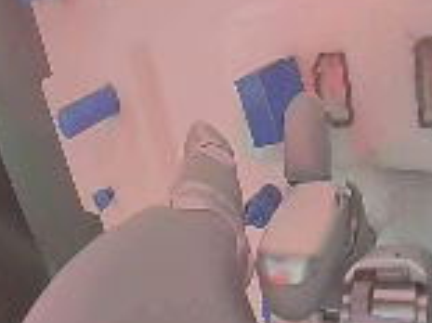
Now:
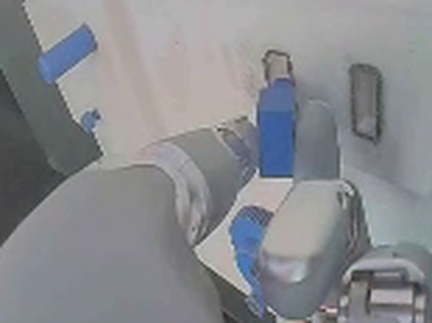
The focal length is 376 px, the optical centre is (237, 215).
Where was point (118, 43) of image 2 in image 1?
[142, 98]
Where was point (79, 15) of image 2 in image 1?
[102, 75]
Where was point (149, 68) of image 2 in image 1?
[176, 127]
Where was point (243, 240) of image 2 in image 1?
hidden
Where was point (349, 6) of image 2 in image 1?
out of view
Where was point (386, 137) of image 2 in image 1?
out of view
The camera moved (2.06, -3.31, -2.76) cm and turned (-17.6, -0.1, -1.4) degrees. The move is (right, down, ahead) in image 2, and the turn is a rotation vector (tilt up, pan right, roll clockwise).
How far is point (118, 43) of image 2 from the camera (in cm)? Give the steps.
Same point in image 1: (142, 98)
Lens distortion: too large to triangulate
Depth by eye ≈ 21.3 cm
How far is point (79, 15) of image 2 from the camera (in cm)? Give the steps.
Same point in image 1: (102, 75)
Lens distortion: too large to triangulate
Depth by eye ≈ 22.2 cm
